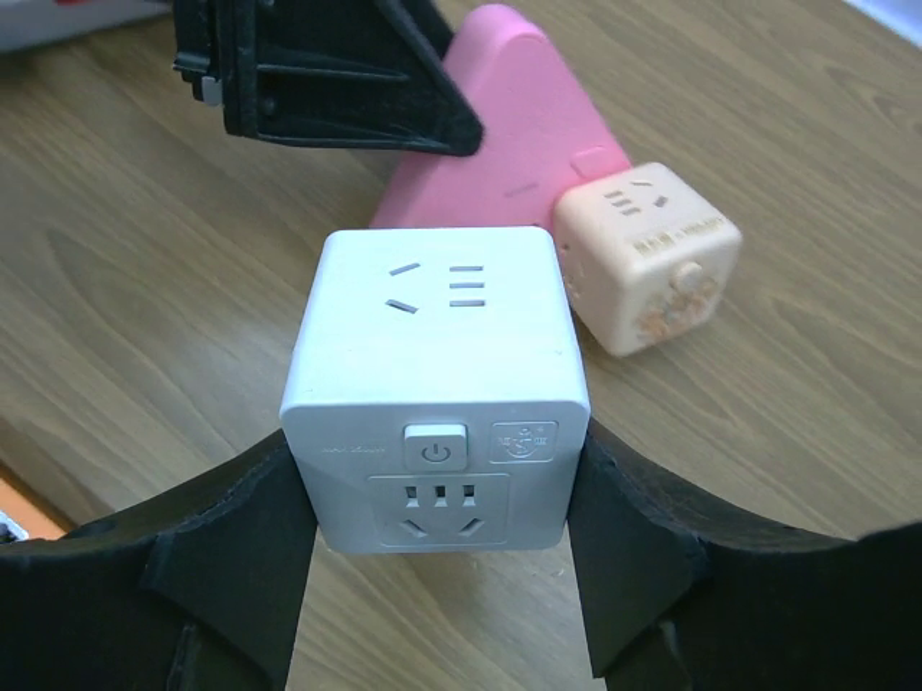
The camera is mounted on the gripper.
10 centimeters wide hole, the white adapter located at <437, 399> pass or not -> Yes.
